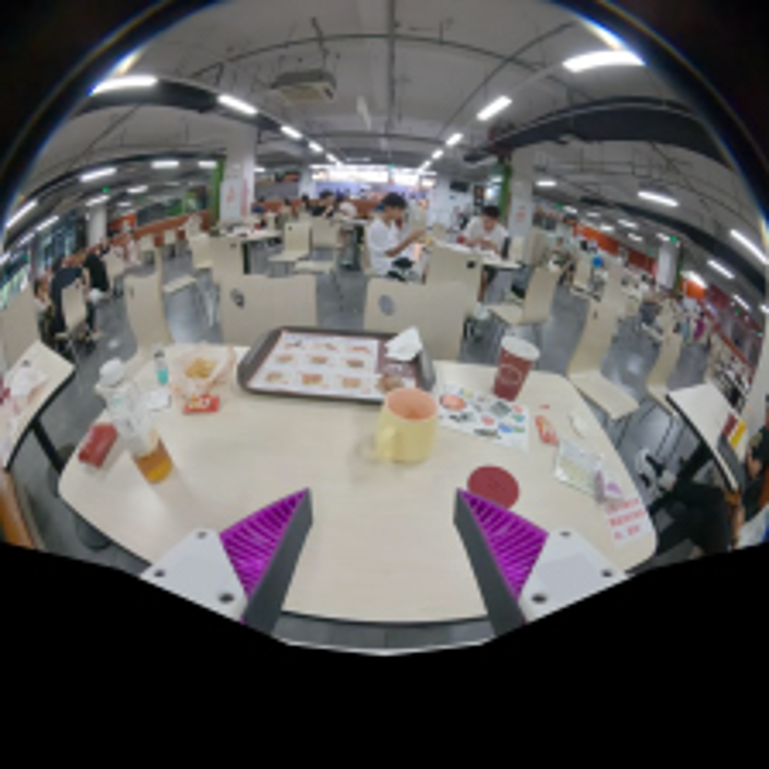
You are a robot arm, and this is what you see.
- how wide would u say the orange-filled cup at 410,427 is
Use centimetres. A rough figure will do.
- 8 cm
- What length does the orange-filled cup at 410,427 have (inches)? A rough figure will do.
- 5 in
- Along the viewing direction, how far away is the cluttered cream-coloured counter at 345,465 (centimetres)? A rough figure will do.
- 46 cm
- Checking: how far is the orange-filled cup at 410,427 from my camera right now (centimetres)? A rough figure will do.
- 43 cm
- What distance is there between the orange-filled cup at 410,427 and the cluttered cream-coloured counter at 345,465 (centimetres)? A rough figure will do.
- 12 cm
